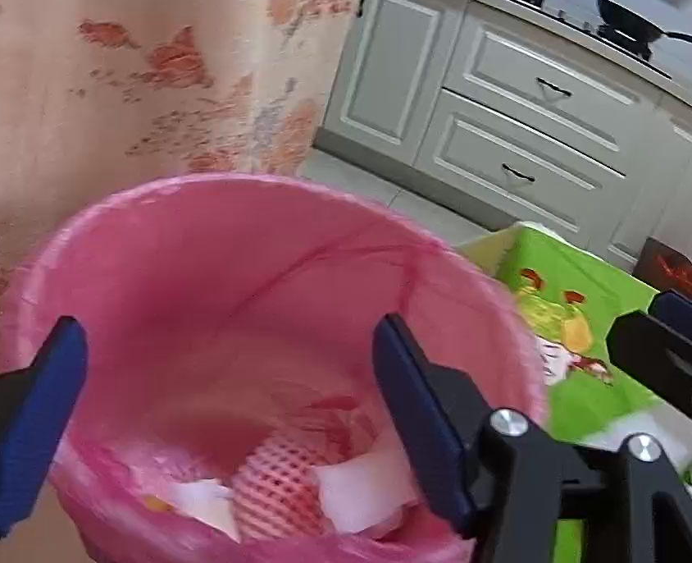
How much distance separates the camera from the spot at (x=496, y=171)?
68.4 in.
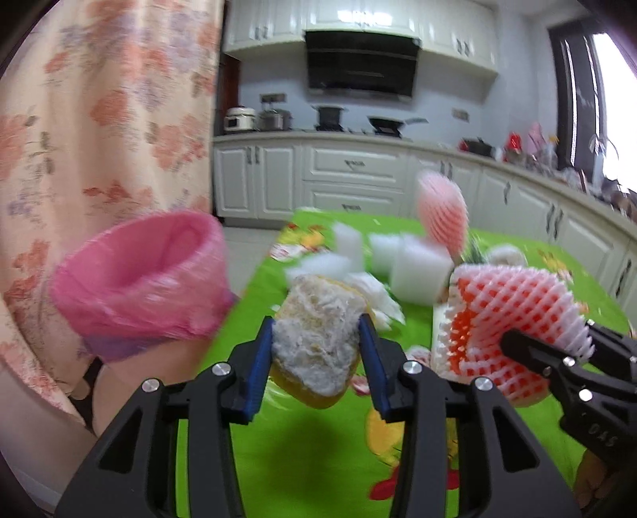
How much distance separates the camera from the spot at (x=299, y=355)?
4.2 in.
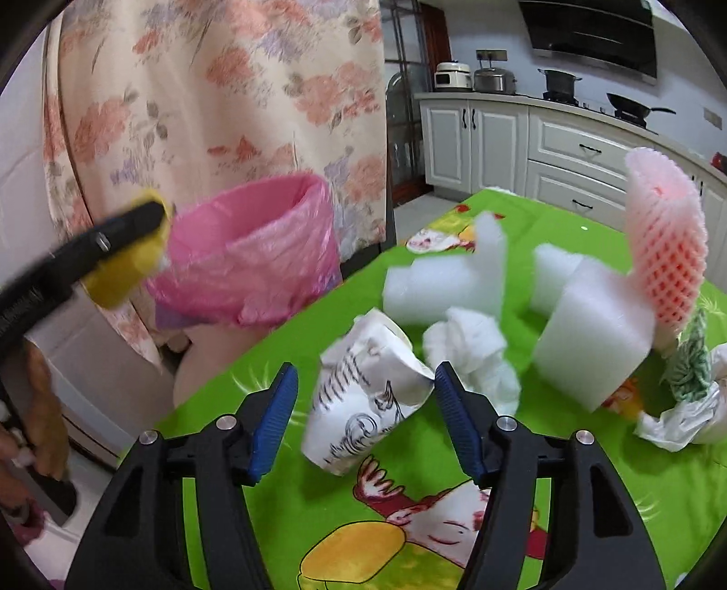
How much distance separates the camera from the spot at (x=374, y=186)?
24.9 in.
